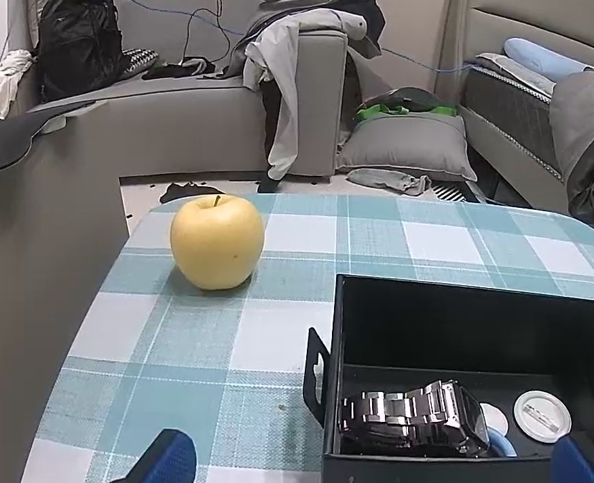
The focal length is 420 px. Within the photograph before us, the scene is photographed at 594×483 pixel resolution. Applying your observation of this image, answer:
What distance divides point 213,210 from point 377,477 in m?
0.224

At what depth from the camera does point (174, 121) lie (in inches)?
50.59

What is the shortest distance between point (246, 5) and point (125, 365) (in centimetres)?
167.3

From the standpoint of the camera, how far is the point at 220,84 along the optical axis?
1248mm

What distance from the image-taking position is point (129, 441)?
0.214 m

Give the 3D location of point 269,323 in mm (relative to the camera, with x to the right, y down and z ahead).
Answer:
(-21, 60, 305)

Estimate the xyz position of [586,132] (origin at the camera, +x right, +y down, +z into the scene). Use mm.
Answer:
(599, -267, 722)

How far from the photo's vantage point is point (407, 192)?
53.70 inches

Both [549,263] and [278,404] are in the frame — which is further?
[549,263]

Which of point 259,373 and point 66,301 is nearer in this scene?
point 259,373

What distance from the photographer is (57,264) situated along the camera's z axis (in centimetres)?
34.2

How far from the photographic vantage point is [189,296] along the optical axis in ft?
1.089

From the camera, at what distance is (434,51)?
68.70 inches

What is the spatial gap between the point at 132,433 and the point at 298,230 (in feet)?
0.850

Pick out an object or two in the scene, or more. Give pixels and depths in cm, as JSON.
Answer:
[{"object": "yellow apple", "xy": [217, 242], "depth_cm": 30.0}, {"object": "grey sofa", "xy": [182, 122], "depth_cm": 128.4}, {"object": "steel watch", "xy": [413, 418], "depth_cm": 18.0}]

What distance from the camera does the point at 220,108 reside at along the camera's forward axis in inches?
49.40

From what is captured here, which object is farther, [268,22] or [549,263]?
[268,22]

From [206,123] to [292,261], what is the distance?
3.402 ft
